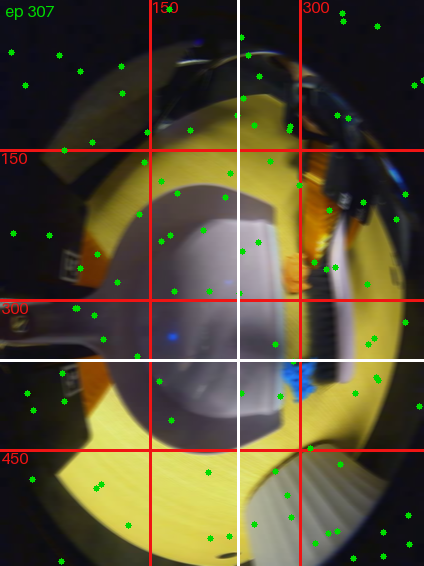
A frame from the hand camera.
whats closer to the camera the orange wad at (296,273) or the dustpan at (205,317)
The dustpan.
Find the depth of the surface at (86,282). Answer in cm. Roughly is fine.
8 cm.
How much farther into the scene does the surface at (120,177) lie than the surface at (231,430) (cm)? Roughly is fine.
10 cm.
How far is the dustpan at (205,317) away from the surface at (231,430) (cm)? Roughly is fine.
10 cm.
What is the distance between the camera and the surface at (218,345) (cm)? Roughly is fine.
15 cm.
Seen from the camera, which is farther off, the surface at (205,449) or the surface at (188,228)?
The surface at (188,228).
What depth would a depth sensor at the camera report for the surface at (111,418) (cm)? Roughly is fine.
14 cm.
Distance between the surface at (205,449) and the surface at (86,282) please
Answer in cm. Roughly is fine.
14 cm.
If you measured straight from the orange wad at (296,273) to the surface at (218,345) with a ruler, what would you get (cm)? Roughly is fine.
12 cm.
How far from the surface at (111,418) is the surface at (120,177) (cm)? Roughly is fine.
32 cm.
